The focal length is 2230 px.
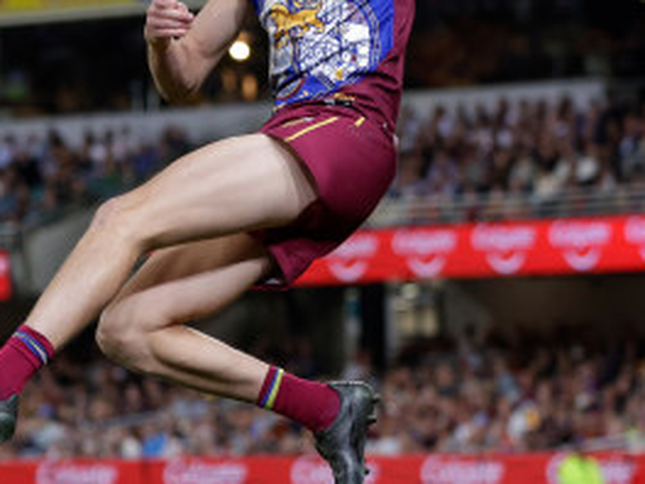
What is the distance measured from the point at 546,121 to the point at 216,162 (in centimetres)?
2829

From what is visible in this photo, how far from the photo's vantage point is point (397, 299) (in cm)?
3841

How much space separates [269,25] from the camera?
748 centimetres

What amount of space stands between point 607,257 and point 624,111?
3.16m

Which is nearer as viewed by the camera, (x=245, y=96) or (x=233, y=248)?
(x=233, y=248)

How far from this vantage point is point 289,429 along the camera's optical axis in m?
32.9

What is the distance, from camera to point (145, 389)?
118ft

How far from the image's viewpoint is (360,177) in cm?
720

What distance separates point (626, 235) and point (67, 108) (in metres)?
13.6

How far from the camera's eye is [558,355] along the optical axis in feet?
112

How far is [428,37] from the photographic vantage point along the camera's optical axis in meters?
39.3

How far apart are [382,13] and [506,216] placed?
2630 cm

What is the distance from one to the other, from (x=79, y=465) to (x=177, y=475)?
61.0 inches

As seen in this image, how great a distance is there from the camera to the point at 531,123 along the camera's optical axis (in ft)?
115

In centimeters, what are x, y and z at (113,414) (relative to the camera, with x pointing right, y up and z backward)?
(-329, -272, -3515)

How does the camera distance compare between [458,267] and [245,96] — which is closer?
[458,267]

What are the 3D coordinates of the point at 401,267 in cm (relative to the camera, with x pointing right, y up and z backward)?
(119, -38, -3349)

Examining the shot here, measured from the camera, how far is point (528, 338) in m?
35.0

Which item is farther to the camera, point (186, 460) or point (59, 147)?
point (59, 147)

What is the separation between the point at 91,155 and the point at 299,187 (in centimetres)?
3176

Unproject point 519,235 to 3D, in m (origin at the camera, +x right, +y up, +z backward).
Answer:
(2.89, 0.09, -32.98)

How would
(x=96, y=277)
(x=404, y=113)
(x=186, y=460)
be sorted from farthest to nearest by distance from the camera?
(x=404, y=113) → (x=186, y=460) → (x=96, y=277)

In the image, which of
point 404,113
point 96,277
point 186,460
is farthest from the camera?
point 404,113
